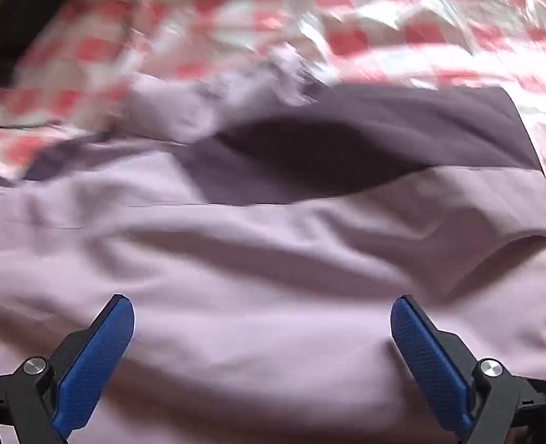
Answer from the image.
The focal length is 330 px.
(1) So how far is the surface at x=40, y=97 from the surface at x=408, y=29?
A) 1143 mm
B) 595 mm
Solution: B
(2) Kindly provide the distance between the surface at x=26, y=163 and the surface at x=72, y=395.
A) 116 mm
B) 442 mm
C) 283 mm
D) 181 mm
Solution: B
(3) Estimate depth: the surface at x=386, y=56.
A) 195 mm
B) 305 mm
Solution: B
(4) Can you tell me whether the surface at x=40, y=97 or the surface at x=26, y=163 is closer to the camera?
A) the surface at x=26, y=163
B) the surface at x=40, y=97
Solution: A
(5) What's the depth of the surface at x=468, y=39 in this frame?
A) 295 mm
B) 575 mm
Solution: A
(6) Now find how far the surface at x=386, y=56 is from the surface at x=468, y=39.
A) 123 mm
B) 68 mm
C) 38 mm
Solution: A
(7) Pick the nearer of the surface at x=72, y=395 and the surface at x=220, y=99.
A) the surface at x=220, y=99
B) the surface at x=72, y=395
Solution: B
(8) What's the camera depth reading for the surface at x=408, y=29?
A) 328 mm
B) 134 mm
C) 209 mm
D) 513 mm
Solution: A
